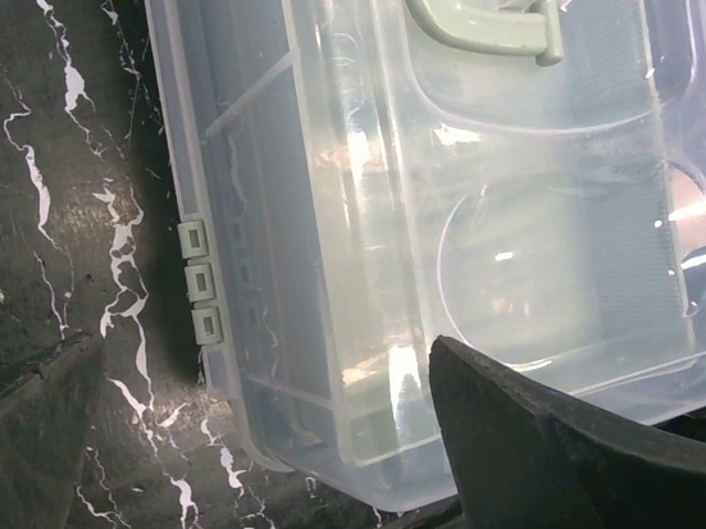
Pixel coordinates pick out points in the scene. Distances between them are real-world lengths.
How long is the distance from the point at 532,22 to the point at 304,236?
110mm

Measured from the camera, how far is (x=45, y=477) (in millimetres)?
103

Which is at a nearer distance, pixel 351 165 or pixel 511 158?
pixel 351 165

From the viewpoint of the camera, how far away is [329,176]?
0.548 ft

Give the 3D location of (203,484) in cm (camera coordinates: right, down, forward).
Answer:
(-9.7, 14.4, 34.6)

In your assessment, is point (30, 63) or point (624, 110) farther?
point (30, 63)

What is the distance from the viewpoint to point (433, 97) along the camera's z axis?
184 mm

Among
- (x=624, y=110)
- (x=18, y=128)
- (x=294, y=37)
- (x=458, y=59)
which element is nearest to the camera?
(x=294, y=37)

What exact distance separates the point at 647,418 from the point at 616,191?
0.279 feet

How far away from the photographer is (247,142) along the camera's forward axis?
19.2cm

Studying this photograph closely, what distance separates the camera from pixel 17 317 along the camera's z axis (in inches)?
11.81

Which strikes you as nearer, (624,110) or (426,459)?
(426,459)

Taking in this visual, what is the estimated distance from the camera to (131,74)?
33.8 cm

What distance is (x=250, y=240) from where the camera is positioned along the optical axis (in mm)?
202

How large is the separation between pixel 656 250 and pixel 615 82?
0.07 metres

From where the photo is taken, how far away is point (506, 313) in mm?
200

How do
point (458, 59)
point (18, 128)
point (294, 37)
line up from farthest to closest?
point (18, 128) > point (458, 59) > point (294, 37)

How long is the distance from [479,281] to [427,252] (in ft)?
0.08

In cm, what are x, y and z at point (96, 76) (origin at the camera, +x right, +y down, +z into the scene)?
(-15.9, -11.8, 32.8)

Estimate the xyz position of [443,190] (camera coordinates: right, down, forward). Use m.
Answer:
(0.029, -0.024, 0.187)

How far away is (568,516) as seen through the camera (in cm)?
8.5

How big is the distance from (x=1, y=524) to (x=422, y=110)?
0.16 m

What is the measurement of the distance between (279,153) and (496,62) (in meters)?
0.08
